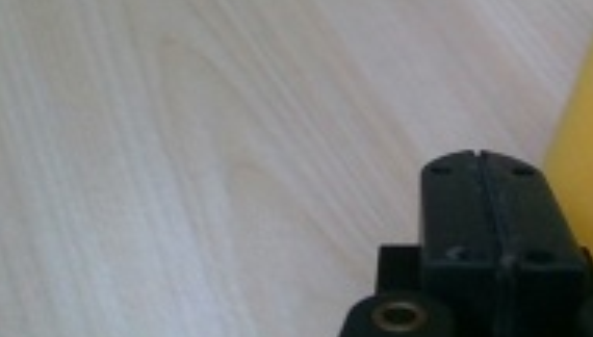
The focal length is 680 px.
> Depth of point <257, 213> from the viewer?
The depth of point <257, 213> is 15.9 centimeters.
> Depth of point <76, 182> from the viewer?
The depth of point <76, 182> is 17.7 centimeters.
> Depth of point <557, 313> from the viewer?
The depth of point <557, 313> is 7.2 centimeters.
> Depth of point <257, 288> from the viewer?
The depth of point <257, 288> is 15.2 centimeters.
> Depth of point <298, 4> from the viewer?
The depth of point <298, 4> is 17.9 centimeters.
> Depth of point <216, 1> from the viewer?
The depth of point <216, 1> is 18.7 centimeters.
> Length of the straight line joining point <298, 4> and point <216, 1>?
Measured point to point, point <298, 4> and point <216, 1> are 2.3 centimeters apart.
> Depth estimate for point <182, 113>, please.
The depth at point <182, 113> is 17.6 centimeters.
